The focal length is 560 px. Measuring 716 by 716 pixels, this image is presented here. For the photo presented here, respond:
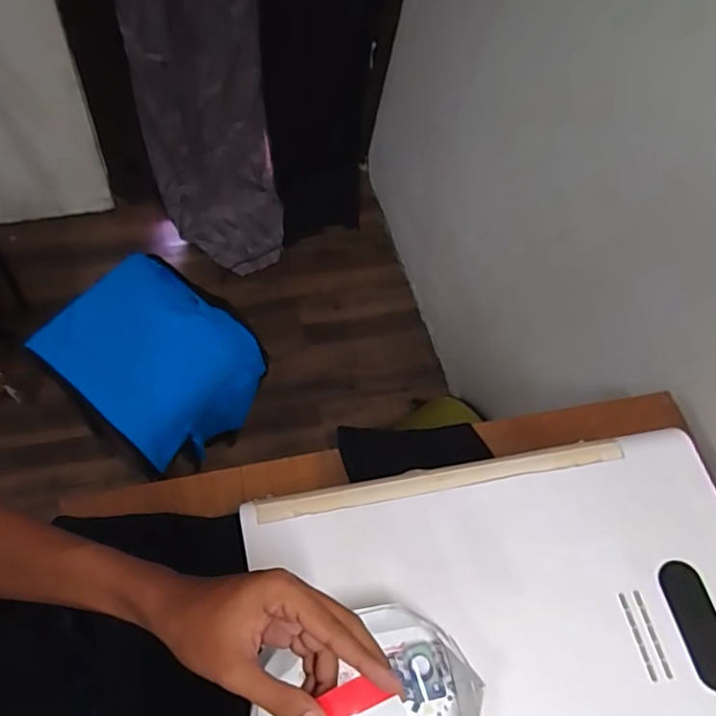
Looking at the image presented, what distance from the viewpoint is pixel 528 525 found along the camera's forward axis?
595mm

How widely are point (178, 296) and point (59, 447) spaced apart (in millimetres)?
668

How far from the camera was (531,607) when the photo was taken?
1.815ft

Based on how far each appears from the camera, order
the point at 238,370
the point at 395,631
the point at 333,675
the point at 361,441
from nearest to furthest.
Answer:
the point at 333,675
the point at 395,631
the point at 361,441
the point at 238,370

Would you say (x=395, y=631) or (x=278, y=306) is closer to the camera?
(x=395, y=631)

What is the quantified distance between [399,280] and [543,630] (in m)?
1.550

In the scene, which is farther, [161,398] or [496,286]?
[496,286]

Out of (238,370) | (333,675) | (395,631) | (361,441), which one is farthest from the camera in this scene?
(238,370)

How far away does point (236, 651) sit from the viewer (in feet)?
1.028

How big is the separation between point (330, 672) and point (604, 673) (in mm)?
332

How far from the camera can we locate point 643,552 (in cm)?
60.0

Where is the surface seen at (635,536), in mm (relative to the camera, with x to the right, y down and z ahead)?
(278, 190, 607)

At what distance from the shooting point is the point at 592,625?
0.555 meters

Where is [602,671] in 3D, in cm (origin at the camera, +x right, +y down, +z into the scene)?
(22.9, 30.2, 53.6)

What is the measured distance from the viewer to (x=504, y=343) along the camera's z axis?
1.836 meters

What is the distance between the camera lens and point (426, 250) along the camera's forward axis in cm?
201.7

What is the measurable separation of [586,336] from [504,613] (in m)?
1.349

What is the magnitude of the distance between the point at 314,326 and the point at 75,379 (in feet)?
3.144

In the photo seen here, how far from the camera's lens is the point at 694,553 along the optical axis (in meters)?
0.608

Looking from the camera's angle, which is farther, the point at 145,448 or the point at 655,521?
the point at 145,448

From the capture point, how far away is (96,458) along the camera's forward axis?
144.6 cm

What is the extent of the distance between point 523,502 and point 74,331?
2.919ft

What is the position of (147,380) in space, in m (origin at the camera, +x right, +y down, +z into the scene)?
(-0.426, 0.050, 1.089)
